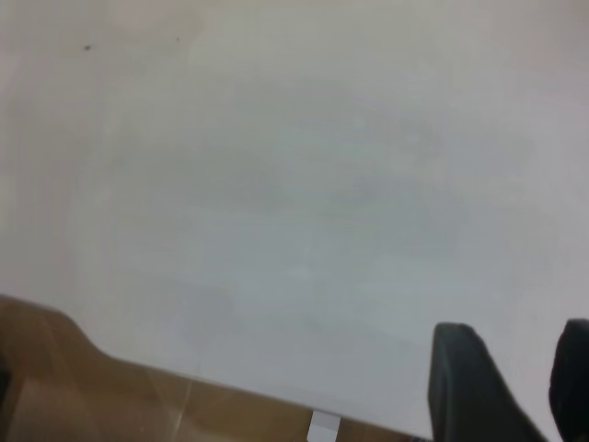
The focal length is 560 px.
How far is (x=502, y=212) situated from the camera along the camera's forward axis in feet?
1.67

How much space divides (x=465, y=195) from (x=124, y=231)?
30.4 cm

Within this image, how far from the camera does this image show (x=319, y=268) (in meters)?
0.48

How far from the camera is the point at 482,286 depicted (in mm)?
483

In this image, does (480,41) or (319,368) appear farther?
(480,41)

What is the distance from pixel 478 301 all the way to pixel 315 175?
0.585ft

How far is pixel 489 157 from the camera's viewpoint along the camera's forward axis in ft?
1.73

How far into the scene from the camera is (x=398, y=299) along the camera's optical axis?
47.4 cm

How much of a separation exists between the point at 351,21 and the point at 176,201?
26.0 centimetres

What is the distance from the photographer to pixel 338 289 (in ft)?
1.55

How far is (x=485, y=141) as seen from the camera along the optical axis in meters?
0.53

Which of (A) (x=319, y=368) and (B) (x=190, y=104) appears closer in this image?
(A) (x=319, y=368)

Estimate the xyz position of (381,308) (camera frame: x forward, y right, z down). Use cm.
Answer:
(47.0, 7.7, 7.0)

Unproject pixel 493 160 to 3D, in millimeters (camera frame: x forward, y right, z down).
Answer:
(527, 191, -61)

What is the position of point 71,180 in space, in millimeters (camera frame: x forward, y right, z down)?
(491, -190, -40)

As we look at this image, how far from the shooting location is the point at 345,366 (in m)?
0.45

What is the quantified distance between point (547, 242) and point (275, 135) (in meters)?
0.26

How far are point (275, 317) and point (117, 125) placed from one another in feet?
0.74

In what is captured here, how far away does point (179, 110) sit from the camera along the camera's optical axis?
0.52 metres

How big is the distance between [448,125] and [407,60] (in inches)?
3.19

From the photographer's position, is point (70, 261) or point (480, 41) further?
point (480, 41)
